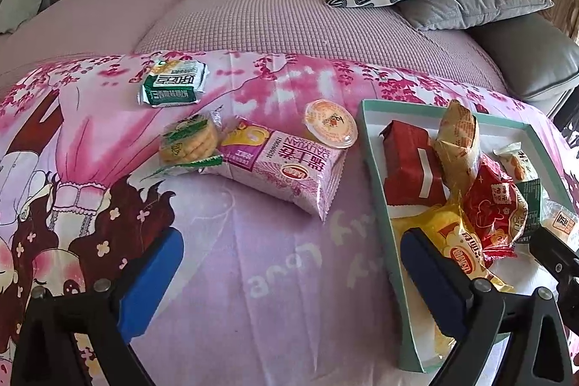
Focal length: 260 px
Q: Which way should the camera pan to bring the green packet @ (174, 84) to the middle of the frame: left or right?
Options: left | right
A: left
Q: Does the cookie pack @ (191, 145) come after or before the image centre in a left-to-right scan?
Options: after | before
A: before
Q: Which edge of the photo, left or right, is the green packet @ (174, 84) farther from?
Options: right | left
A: right
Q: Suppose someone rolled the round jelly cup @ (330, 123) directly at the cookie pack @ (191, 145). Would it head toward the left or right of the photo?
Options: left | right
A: left
